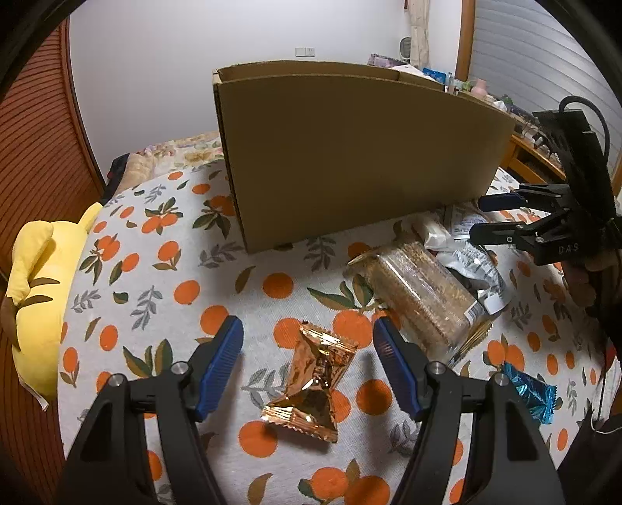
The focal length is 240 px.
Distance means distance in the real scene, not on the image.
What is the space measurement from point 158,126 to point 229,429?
6.777 ft

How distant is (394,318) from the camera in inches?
5.59

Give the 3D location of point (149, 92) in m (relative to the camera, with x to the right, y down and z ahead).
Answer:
(-1.194, -1.233, 1.149)

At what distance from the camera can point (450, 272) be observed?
0.154 m

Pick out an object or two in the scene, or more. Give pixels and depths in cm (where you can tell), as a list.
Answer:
- blue foil candy (531,392)
- copper foil snack packet (311,385): 9.7 cm
- cardboard box (362,155): 14.1 cm
- orange-print cloth (163,272): 16.0 cm
- yellow plush toy (37,280)

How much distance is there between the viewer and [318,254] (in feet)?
0.579

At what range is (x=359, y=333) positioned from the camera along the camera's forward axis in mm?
136

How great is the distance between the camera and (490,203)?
0.202 metres

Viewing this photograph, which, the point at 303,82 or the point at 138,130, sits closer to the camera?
the point at 303,82

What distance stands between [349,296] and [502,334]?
0.412 ft

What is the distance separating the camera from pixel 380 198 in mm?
180

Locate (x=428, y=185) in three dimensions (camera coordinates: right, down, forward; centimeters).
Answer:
(10.7, -6.5, 18.8)

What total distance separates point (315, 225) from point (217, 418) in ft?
0.474

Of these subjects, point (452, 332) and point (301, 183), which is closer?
point (452, 332)

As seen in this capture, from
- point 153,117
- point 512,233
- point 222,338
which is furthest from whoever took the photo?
point 153,117

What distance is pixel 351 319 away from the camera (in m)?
0.142

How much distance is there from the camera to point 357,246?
18.3cm

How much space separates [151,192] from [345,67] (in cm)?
32.2
